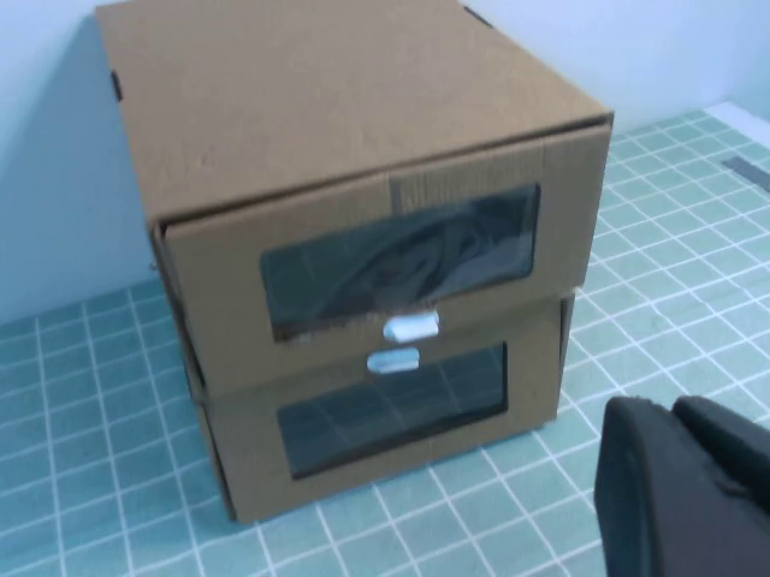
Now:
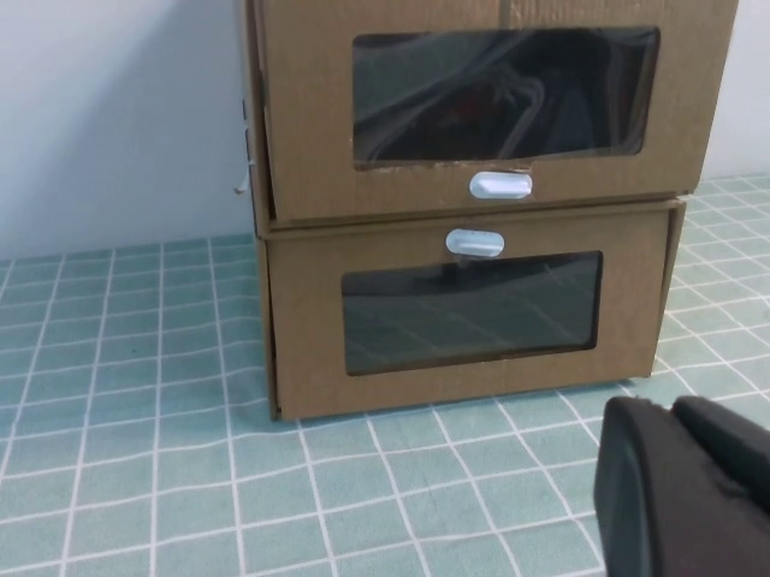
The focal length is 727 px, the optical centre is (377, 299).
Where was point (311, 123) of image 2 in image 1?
[230, 320]
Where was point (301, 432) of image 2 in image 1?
[259, 529]
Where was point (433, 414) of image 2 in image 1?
[374, 489]
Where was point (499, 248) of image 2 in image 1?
[416, 361]
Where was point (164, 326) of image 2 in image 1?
[108, 417]
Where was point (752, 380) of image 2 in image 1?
hidden
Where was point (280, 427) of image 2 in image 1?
[239, 527]
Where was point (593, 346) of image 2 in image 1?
[506, 409]
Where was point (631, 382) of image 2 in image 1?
[541, 426]
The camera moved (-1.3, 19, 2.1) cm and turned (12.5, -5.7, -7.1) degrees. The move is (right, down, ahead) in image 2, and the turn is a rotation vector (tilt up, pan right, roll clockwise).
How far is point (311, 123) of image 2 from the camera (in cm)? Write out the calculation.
Match in image 1: (230, 320)
Lens distortion: small
With the camera's turn undone = (230, 320) rotated by (-12.5, 5.7, 7.1) degrees = (290, 466)
Parallax in y = 466 − 123 = 343 px
Pixels from centre = 466 − 299 = 167 px
Depth = (focal length × move down − pixels from centre × move ahead) / parallax = (727 × 19 − 167 × 2.1) / 343 = (13813 − 350.7) / 343 = 13462.3 / 343 = 39.2 cm
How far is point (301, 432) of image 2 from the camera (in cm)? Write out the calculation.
Match in image 1: (259, 529)
Lens distortion: small
With the camera's turn undone = (259, 529) rotated by (-12.5, 5.7, 7.1) degrees = (284, 701)
Parallax in y = 701 − 432 = 269 px
Pixels from centre = 701 − 299 = 402 px
Depth = (focal length × move down − pixels from centre × move ahead) / parallax = (727 × 19 − 402 × 2.1) / 269 = (13813 − 844.2) / 269 = 12968.8 / 269 = 48.2 cm
